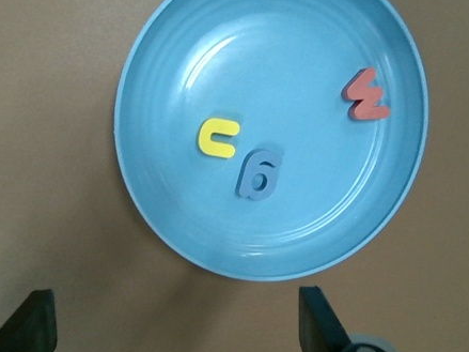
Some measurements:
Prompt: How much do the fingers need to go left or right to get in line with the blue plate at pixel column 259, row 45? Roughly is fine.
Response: 5 centimeters right

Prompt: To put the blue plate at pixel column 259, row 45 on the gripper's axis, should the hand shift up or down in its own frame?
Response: up

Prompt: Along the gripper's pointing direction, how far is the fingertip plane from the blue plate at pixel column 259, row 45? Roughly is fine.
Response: 11 centimeters

